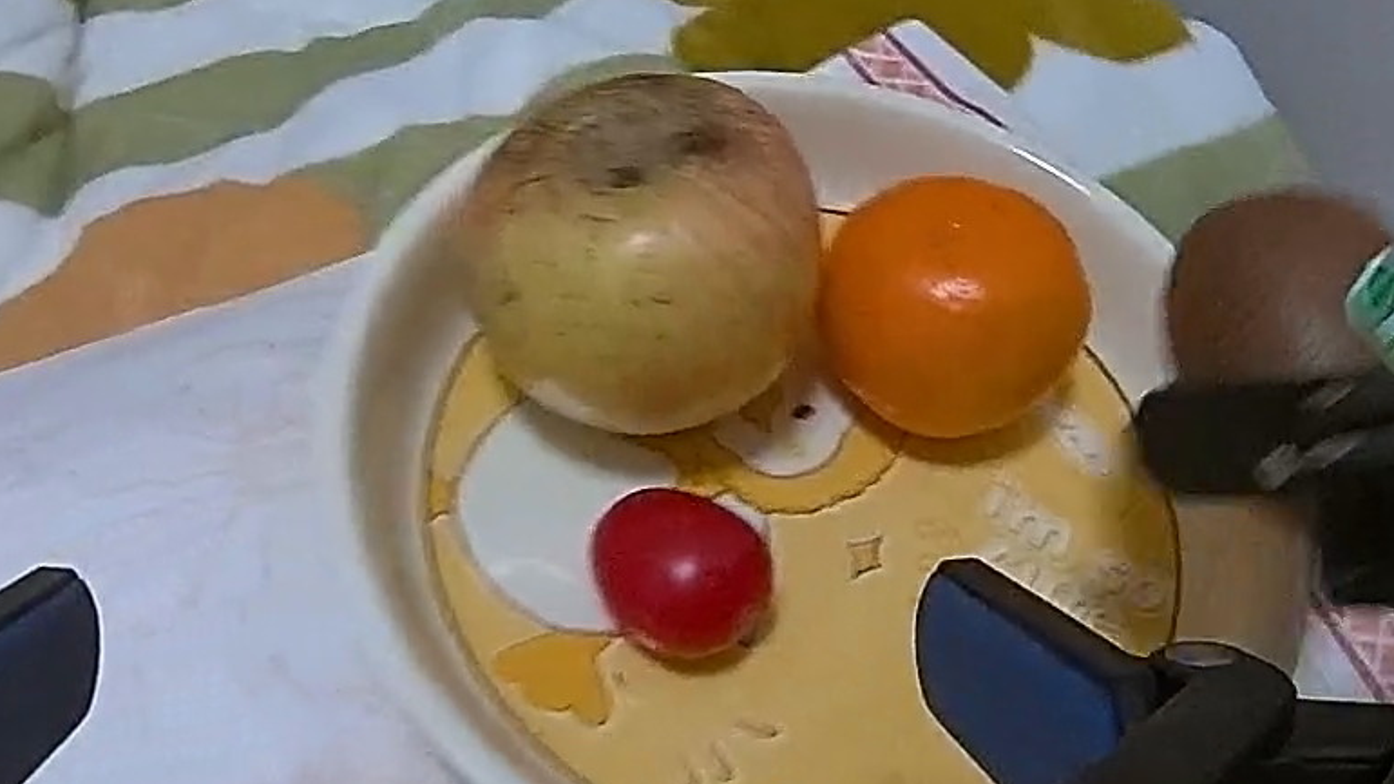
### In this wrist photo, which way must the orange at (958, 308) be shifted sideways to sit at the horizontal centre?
left

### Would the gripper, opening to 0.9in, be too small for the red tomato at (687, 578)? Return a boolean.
true

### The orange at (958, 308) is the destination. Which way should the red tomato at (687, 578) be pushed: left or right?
right

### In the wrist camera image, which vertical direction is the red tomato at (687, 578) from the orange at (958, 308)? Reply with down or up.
down

